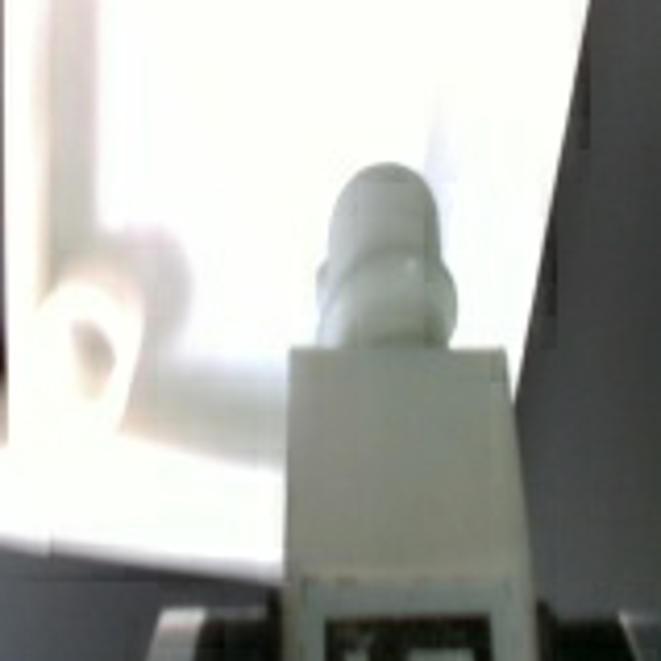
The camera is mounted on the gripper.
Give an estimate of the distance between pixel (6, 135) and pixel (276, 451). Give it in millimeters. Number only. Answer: 116
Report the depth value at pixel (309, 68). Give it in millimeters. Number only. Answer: 242
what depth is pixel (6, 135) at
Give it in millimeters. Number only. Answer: 242
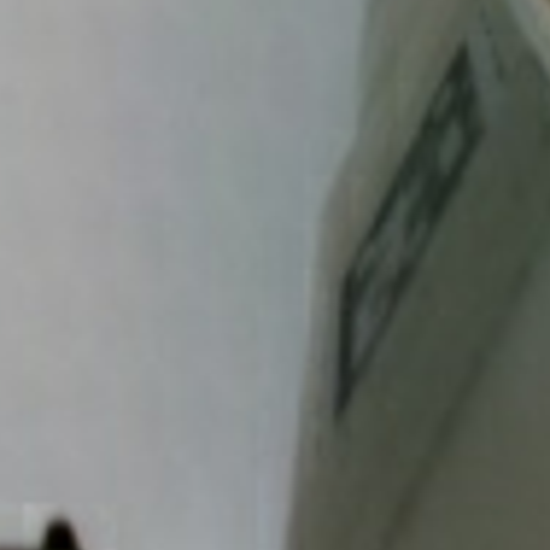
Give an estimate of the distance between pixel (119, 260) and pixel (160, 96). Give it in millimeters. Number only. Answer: 17
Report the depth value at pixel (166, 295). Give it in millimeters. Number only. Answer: 151
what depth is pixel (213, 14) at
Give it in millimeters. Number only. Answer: 142
